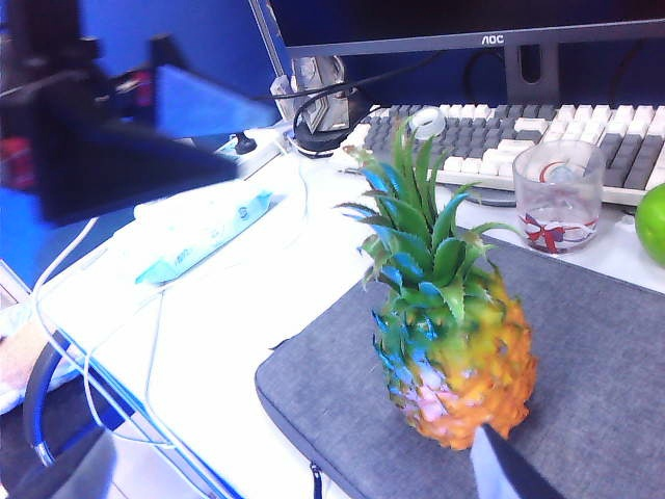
From the end effector fingertips to the pineapple it is 0.19 metres.
